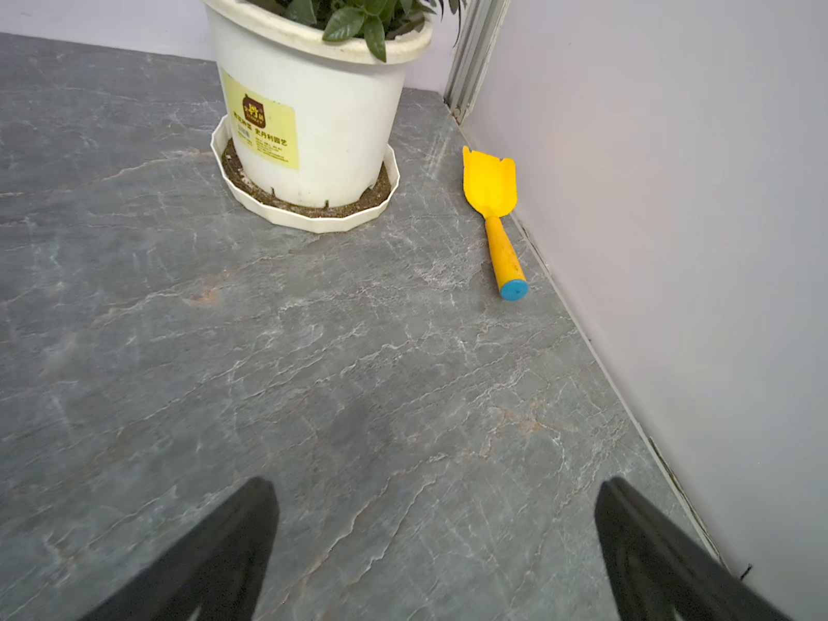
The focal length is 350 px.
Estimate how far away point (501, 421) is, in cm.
26.5
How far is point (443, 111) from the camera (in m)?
0.50
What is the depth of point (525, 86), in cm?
44.8
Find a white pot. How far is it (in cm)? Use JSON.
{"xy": [311, 95], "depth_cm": 23.2}
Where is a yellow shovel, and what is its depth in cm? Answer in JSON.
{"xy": [490, 175], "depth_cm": 40.6}
